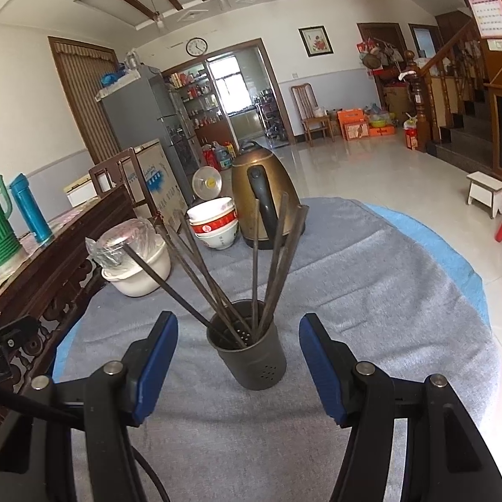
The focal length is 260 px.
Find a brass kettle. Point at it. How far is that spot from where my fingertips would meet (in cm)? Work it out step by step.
Where the fingertips would meet: at (237, 319), depth ≈ 12.9 cm
Brass kettle: at (260, 176), depth ≈ 48.2 cm
Ahead = object depth - fingertip depth = 48.2 - 12.9 = 35.3 cm
Right of the fingertips ≈ 4.6 cm
Down from the fingertips ≈ -17.0 cm
Distance = √(ahead² + right² + down²) = √(35.3² + 4.6² + (-17.0)²) = 39.4 cm
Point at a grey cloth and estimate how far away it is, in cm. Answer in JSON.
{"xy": [215, 439], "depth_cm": 26.5}
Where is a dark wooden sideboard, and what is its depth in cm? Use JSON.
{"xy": [53, 286], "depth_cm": 57.0}
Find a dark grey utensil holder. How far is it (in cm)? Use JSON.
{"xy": [257, 365], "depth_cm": 28.1}
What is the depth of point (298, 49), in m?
3.479
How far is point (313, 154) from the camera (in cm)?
343.3
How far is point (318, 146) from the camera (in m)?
3.753
